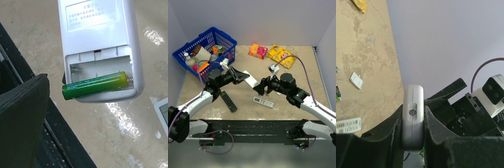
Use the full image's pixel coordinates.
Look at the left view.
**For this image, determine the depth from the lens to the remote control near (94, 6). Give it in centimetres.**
15.2 centimetres

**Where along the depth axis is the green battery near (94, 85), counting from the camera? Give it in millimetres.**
147 millimetres

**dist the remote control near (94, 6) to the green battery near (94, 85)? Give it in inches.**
2.0 inches

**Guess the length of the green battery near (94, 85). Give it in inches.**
1.7 inches

